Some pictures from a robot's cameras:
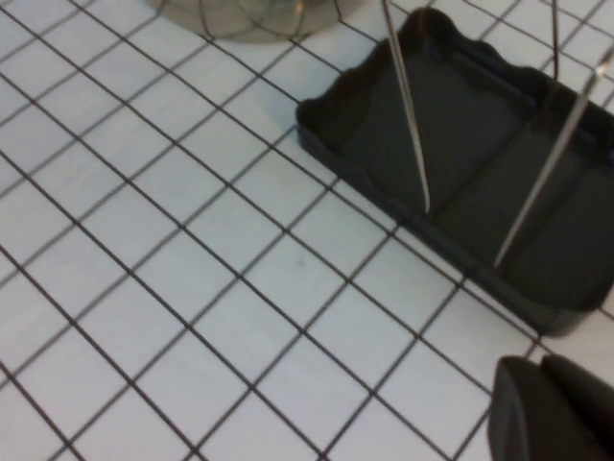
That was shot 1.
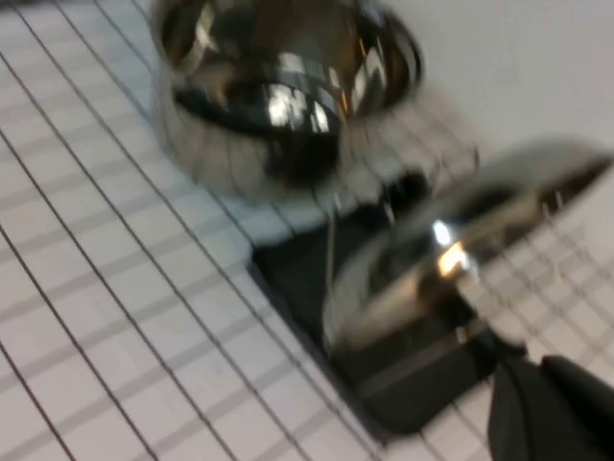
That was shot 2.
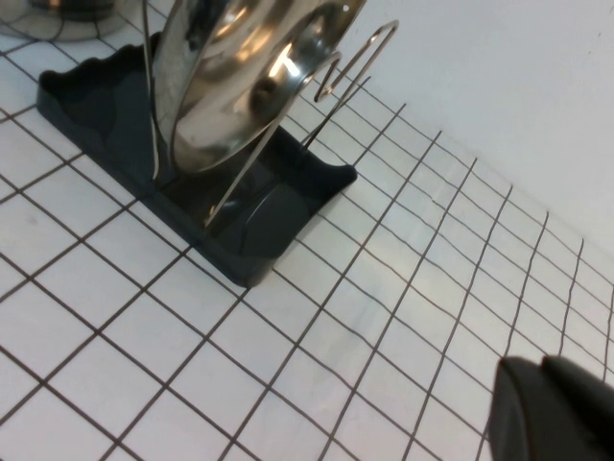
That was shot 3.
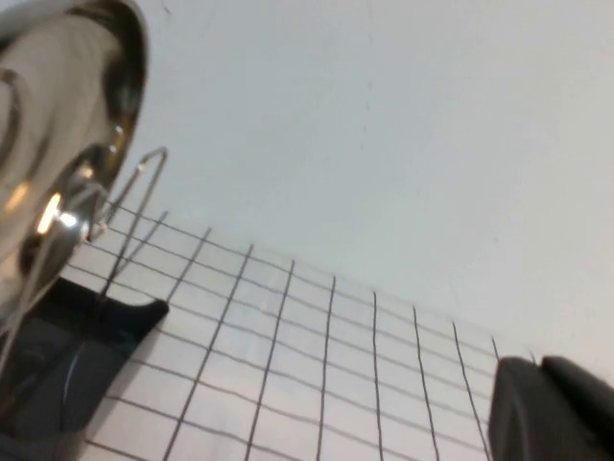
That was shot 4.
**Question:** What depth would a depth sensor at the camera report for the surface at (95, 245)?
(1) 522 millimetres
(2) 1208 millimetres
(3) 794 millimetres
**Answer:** (1)

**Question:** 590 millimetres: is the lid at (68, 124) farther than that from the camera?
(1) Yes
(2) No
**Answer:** (2)

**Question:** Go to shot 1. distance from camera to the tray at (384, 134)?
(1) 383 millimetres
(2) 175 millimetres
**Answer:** (1)

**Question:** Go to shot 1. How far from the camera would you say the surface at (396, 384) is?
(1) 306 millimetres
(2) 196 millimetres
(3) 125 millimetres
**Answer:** (1)

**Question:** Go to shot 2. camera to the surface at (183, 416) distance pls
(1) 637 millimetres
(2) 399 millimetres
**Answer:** (2)

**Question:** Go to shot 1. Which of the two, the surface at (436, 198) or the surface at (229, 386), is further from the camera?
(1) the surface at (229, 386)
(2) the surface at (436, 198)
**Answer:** (2)

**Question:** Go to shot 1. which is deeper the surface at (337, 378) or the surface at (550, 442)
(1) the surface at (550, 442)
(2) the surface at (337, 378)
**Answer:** (2)

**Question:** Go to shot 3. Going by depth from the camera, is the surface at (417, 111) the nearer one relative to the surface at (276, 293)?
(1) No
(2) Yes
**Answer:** (1)

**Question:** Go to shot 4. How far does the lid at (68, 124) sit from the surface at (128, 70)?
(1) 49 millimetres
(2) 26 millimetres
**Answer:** (1)

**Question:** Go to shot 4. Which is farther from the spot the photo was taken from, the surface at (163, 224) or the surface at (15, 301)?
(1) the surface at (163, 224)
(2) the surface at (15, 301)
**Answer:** (1)

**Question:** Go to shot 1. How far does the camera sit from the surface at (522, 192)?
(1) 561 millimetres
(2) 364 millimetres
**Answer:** (2)

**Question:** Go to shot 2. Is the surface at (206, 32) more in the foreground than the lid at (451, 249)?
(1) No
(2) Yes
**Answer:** (1)

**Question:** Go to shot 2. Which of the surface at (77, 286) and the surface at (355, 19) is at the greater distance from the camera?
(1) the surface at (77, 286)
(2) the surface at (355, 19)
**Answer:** (2)

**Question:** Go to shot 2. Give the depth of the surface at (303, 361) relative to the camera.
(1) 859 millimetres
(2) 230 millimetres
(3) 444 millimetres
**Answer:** (3)

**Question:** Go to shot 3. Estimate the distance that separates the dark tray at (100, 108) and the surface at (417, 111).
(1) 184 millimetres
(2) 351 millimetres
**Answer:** (2)

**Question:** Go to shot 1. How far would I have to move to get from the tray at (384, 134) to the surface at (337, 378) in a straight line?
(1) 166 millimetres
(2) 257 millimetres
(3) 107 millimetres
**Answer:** (1)

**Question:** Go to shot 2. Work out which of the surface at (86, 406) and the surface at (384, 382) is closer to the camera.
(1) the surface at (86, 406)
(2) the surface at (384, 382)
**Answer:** (1)

